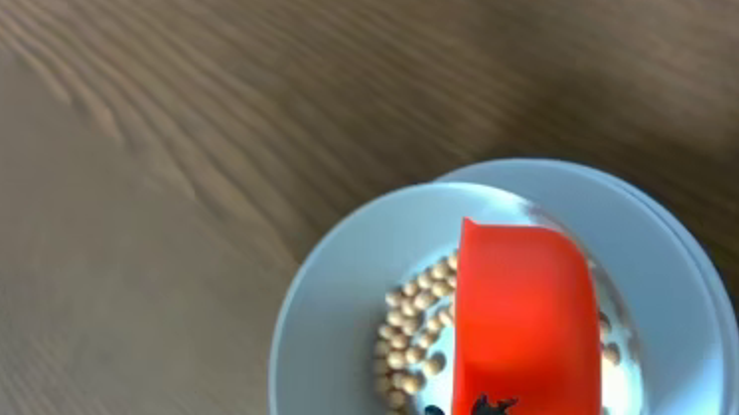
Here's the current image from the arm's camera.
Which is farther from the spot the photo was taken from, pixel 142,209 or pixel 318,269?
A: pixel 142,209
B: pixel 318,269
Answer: A
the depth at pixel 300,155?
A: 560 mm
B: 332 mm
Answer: B
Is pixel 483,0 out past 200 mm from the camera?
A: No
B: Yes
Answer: B
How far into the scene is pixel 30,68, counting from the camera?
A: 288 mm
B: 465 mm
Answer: B
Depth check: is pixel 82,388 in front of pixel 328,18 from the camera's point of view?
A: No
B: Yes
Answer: A
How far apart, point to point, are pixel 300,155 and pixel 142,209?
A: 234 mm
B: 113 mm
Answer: B
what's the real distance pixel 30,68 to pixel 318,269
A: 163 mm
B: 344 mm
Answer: B
